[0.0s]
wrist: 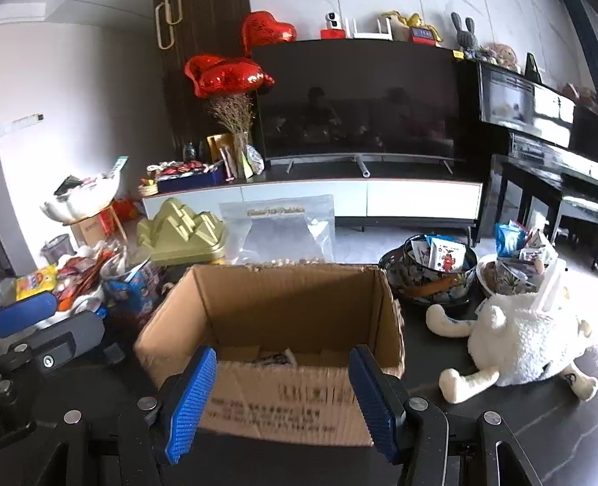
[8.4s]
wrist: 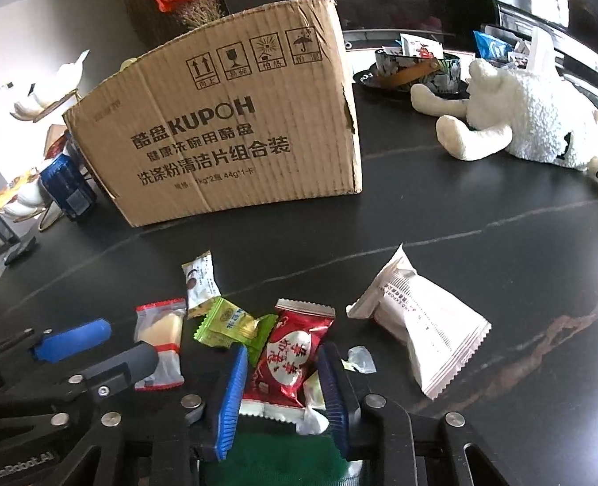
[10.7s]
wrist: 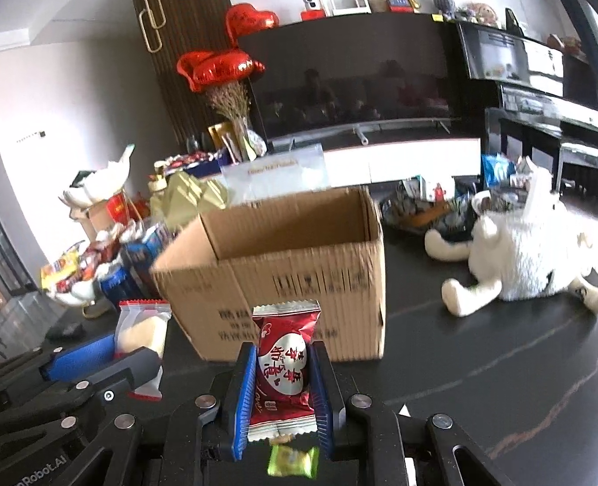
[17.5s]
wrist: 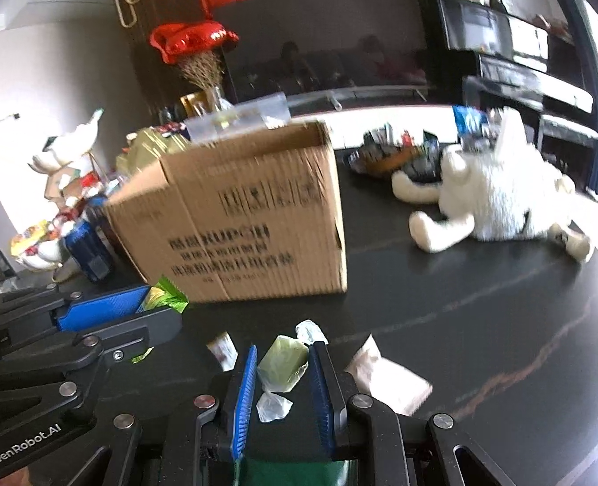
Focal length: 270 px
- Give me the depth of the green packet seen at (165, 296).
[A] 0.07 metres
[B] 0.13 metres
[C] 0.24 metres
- [B]
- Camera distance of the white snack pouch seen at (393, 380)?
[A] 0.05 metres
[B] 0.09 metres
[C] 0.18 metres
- [C]
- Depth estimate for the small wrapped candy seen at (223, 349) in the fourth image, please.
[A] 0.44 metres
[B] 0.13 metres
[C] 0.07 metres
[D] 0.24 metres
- [D]
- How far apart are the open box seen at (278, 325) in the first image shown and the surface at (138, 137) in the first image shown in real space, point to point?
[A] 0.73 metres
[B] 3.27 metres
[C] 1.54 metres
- [B]
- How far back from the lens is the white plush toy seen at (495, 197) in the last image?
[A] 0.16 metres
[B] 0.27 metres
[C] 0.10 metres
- [B]
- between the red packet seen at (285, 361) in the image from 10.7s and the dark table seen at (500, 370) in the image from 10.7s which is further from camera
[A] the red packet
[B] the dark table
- [B]
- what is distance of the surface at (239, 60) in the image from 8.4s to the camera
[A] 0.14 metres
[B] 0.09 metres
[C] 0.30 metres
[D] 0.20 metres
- [A]
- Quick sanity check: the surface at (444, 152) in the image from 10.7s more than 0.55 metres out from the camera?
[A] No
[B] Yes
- [B]
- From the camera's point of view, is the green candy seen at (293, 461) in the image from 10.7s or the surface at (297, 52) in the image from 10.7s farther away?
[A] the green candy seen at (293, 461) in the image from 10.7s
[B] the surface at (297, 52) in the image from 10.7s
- [B]
